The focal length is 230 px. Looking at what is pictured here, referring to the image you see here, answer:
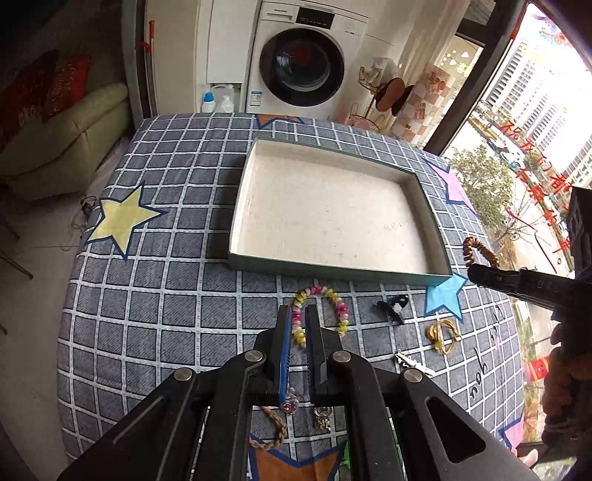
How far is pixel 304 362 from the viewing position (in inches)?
8.24

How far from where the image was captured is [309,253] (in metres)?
0.269

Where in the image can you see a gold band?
(444, 335)

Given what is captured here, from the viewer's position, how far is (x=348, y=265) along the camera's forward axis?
27.2 centimetres

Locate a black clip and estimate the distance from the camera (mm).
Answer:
(392, 309), 244 mm

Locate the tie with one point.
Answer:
(477, 249)

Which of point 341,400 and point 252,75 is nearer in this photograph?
point 341,400

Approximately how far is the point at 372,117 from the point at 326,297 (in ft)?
4.598

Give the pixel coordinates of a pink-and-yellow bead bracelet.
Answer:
[333,307]

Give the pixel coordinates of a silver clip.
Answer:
(411,363)

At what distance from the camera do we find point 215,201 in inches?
11.11

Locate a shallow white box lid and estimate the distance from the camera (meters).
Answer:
(333, 212), 0.307 meters

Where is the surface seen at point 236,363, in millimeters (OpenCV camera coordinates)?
(-21, 38, 70)

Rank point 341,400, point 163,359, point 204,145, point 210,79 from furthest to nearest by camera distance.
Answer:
point 210,79
point 204,145
point 163,359
point 341,400

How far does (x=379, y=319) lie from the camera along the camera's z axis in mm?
247

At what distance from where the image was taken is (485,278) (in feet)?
0.519

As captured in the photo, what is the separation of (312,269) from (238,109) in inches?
56.56

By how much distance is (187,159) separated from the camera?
31.2cm

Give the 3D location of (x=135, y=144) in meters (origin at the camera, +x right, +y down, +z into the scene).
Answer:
(-0.299, -0.201, 0.307)

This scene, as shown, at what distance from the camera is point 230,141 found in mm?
350

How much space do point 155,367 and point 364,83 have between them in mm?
1510

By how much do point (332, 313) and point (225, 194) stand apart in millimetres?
206
